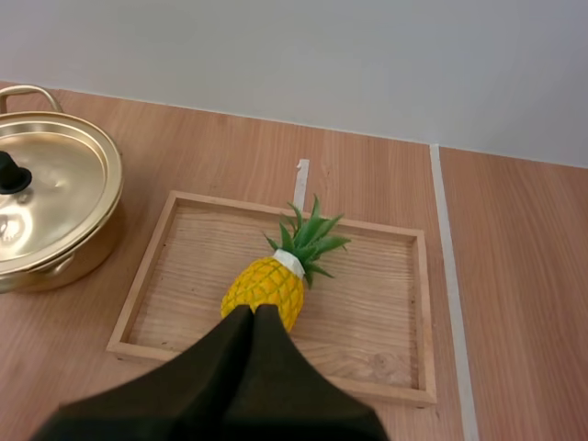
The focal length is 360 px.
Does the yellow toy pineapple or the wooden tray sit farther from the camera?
wooden tray
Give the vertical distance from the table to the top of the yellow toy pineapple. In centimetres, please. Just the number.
6.9
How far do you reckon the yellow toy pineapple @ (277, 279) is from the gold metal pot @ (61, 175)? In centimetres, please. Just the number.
20.5
